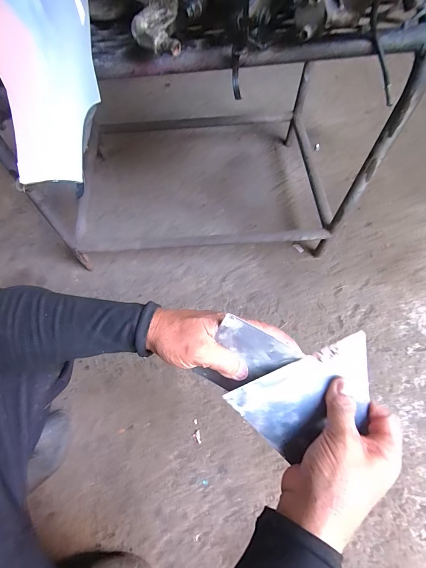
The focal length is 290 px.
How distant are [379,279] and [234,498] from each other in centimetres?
60.7

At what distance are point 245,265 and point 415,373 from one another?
0.440 m

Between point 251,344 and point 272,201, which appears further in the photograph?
point 272,201

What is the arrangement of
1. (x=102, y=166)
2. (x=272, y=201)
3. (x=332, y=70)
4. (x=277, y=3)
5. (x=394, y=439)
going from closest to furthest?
1. (x=394, y=439)
2. (x=277, y=3)
3. (x=272, y=201)
4. (x=102, y=166)
5. (x=332, y=70)

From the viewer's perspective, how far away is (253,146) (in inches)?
40.08

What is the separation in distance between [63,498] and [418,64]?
893mm

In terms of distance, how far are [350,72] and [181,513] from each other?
61.79 inches

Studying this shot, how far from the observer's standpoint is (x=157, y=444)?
0.578 meters

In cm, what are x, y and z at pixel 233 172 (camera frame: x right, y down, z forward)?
(5.8, -35.9, 96.4)

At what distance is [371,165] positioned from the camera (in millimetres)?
535

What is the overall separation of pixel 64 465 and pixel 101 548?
159 millimetres

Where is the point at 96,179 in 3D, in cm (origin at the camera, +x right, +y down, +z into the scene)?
(-38.9, -34.1, 93.1)

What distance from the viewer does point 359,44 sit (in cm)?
39.6

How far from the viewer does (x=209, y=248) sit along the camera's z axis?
2.632 feet

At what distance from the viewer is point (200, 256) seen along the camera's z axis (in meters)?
0.792

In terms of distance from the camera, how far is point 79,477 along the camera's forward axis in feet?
1.784

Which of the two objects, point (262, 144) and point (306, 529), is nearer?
point (306, 529)

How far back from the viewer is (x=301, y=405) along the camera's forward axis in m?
0.285

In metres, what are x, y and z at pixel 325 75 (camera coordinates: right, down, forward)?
(0.426, -0.812, 1.213)

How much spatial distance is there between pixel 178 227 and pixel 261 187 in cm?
30.2

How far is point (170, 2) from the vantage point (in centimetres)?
33.3

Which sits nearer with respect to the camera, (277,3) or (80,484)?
(277,3)

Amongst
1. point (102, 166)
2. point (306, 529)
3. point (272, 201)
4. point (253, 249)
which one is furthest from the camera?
point (102, 166)
